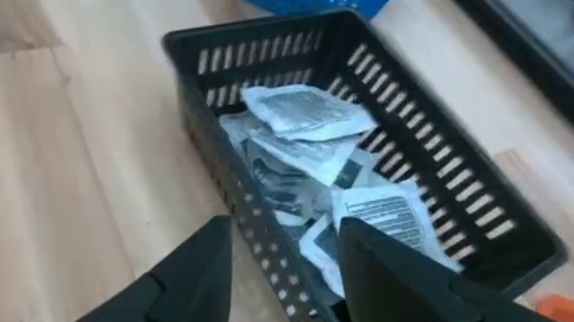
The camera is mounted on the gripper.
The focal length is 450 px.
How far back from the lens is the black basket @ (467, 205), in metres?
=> Approx. 0.214 metres
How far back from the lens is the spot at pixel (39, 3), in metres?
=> Approx. 0.244 metres
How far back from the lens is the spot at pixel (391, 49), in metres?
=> Approx. 0.231 metres
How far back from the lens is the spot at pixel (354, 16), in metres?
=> Approx. 0.238 metres
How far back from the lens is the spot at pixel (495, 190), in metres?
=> Approx. 0.204 metres
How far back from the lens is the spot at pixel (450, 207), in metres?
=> Approx. 0.220 metres
